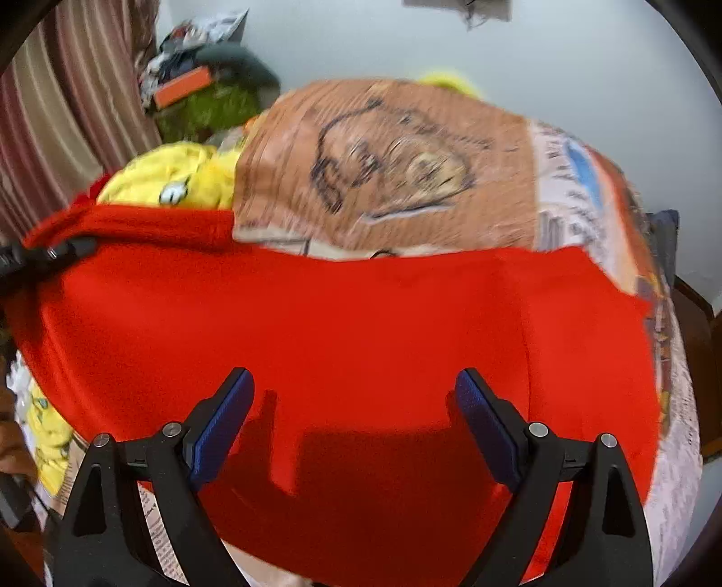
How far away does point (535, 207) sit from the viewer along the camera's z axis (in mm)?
249

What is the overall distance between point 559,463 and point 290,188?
0.380m

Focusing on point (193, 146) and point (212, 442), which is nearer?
point (212, 442)

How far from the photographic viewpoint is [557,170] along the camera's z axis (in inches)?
10.89

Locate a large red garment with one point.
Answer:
[361,324]

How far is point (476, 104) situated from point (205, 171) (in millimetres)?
472

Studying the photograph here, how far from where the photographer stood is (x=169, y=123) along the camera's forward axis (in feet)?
3.090

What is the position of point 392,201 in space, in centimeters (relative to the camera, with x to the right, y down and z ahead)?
(5.2, -12.8, 34.7)

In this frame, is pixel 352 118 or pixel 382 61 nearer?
pixel 352 118

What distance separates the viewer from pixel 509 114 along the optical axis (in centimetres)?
37.7

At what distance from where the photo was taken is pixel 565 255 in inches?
8.20

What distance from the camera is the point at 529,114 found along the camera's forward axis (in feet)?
2.458

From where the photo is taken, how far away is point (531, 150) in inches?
12.74

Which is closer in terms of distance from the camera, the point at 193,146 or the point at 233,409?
the point at 233,409

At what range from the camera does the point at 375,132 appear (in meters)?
0.333

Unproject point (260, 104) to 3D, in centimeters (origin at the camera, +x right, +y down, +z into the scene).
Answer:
(-50.9, -107.3, 119.2)

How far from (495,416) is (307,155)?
14.25 inches

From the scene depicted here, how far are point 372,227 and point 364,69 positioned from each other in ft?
3.457
